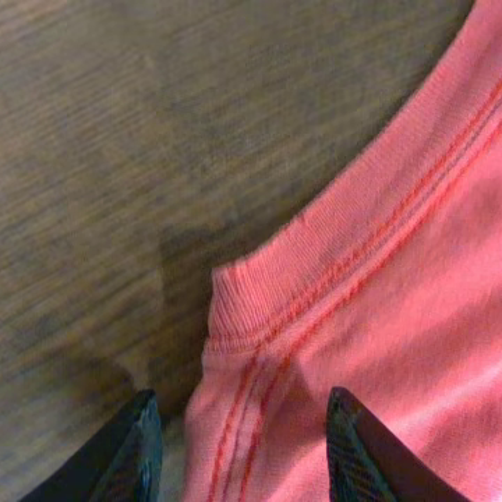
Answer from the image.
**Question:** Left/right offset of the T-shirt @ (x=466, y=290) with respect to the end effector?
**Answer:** 5.4 centimetres right

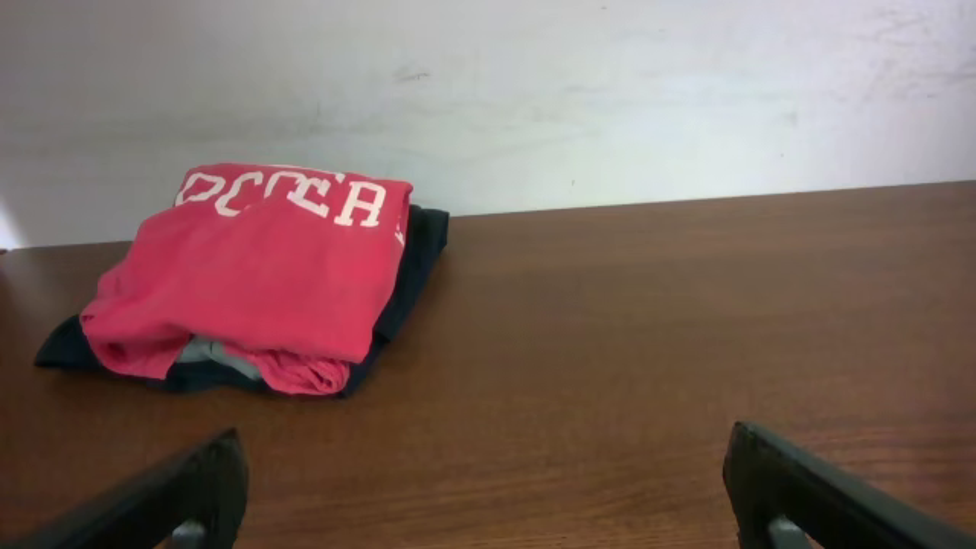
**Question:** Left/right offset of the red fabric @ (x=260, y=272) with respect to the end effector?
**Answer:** 15.9 centimetres left

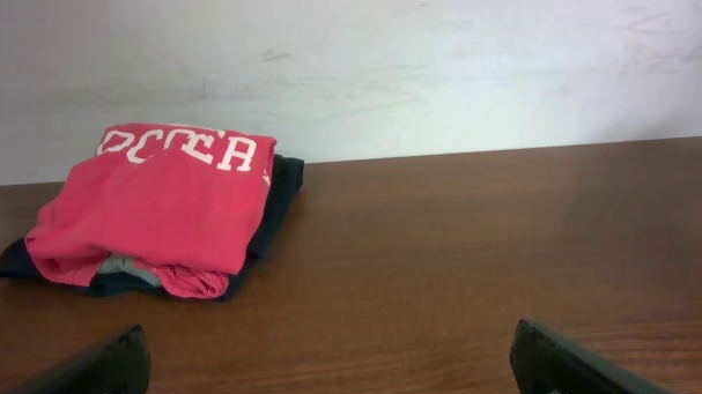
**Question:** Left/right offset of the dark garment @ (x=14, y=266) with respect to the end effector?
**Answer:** 33.1 centimetres left

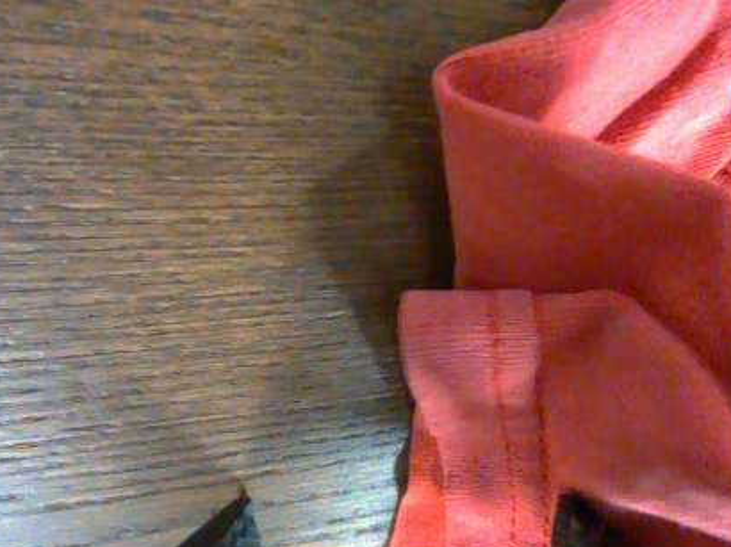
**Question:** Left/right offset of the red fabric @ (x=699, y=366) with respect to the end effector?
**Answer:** 4.3 centimetres right

